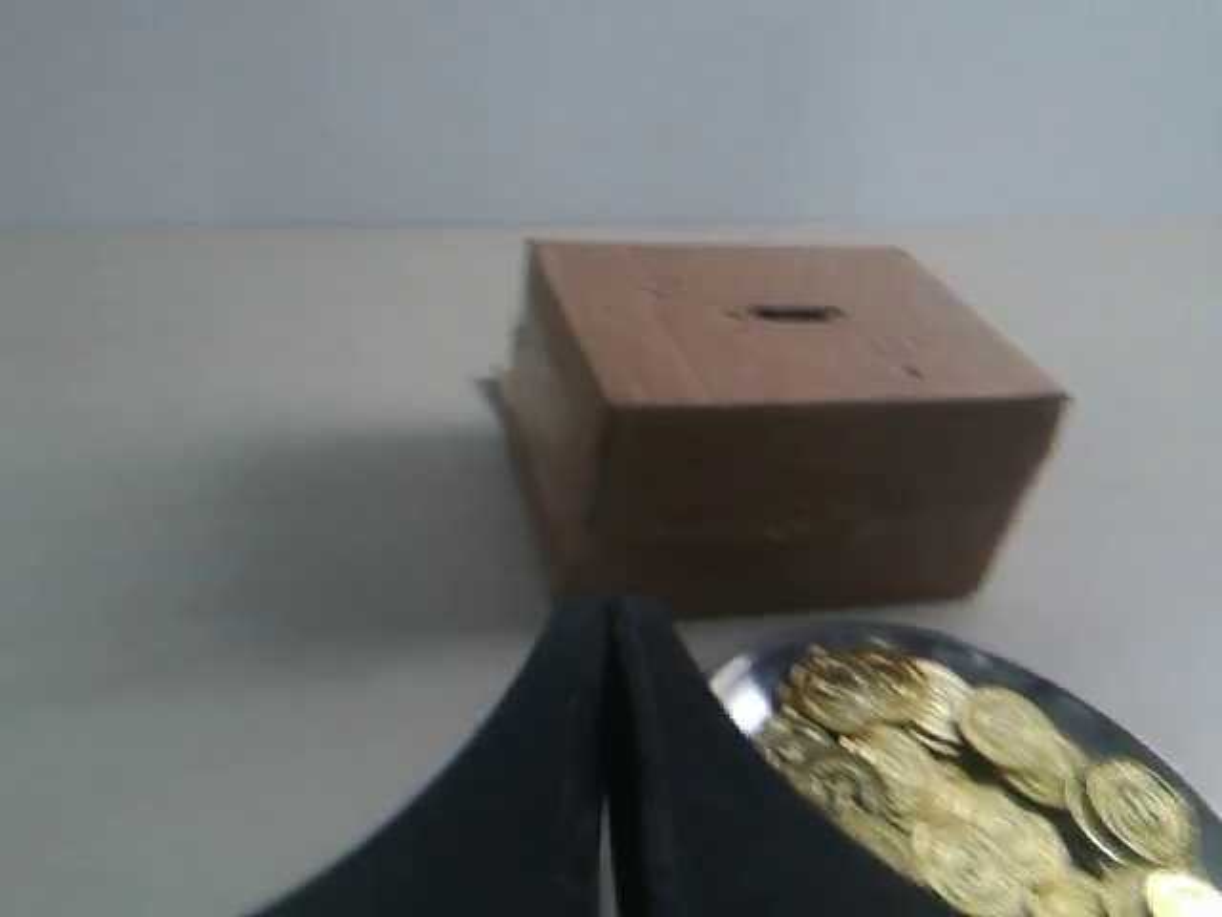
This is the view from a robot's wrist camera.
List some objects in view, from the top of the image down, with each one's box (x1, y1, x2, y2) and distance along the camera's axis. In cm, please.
brown cardboard box: [502, 243, 1065, 615], 33.0 cm
round metal plate: [710, 621, 1222, 881], 34.7 cm
gold coin: [787, 644, 926, 736], 34.9 cm
gold coin: [913, 657, 972, 745], 35.8 cm
gold coin: [959, 686, 1071, 772], 34.8 cm
gold coin: [846, 724, 936, 818], 32.9 cm
gold coin: [909, 724, 962, 758], 34.2 cm
gold coin: [1001, 739, 1086, 808], 33.3 cm
gold coin: [794, 749, 892, 818], 32.0 cm
gold coin: [1085, 758, 1199, 865], 32.4 cm
gold coin: [1065, 778, 1128, 865], 32.3 cm
gold coin: [928, 778, 1071, 885], 31.3 cm
gold coin: [913, 820, 1025, 917], 30.5 cm

